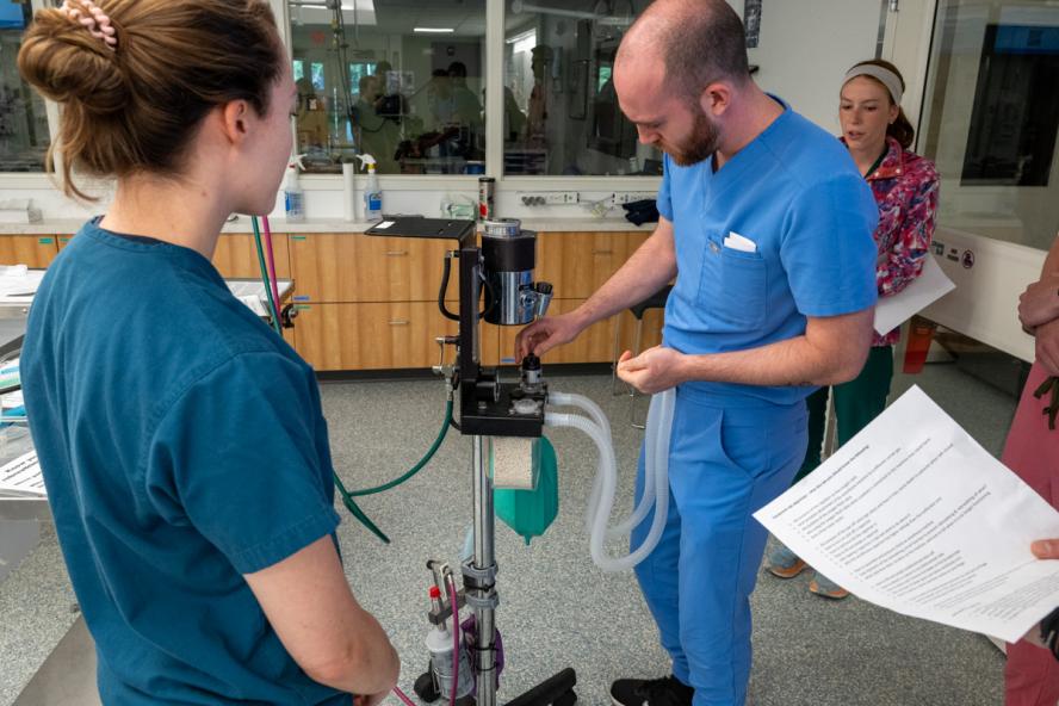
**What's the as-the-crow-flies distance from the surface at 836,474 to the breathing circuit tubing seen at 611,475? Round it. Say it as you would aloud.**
two feet

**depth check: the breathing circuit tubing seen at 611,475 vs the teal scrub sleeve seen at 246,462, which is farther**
the breathing circuit tubing

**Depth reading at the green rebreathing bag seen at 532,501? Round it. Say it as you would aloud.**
seven feet

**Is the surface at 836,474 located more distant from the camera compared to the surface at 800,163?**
no

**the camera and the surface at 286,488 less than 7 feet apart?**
yes

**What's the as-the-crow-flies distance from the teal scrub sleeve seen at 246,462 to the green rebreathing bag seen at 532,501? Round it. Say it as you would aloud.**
three feet

